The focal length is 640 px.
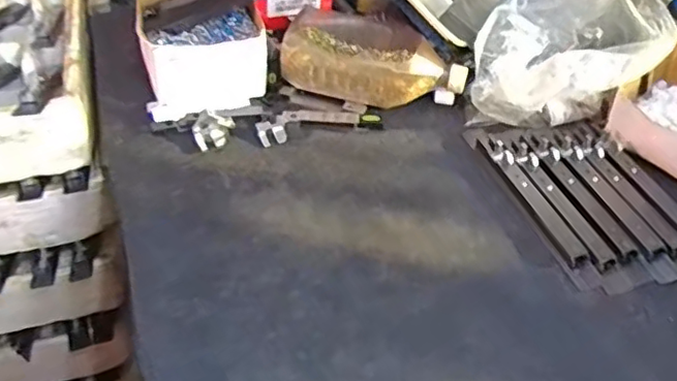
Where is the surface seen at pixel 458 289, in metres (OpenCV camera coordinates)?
(0.102, 0.084, 0.549)

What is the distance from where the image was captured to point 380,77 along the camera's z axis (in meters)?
0.69

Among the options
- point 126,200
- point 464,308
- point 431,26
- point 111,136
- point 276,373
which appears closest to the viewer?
point 276,373

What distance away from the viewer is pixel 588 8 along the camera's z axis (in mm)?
633

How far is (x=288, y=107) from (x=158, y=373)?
342 millimetres

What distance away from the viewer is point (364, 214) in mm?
609

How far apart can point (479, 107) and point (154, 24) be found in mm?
392

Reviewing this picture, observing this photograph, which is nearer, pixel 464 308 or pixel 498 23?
pixel 464 308

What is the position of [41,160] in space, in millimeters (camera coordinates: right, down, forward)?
(-314, -32, 671)

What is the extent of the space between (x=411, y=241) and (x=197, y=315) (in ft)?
0.66

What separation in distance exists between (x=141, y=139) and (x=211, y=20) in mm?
175

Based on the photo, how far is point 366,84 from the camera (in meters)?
0.69

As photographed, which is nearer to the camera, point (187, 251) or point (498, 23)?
point (187, 251)

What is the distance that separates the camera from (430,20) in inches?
29.23

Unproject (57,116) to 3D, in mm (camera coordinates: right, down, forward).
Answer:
(-283, -75, 636)

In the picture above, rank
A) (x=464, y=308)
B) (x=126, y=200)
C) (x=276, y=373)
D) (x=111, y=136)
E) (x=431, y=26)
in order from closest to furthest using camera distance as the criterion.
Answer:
(x=276, y=373) < (x=464, y=308) < (x=126, y=200) < (x=111, y=136) < (x=431, y=26)

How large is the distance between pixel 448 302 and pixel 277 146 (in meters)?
0.25

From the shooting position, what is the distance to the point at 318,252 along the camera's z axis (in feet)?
1.87

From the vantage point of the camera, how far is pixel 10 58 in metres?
0.75

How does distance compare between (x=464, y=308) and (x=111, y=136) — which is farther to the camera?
(x=111, y=136)

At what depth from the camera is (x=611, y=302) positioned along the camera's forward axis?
0.55 m

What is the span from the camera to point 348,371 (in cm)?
48.8

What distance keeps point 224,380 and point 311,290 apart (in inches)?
4.09
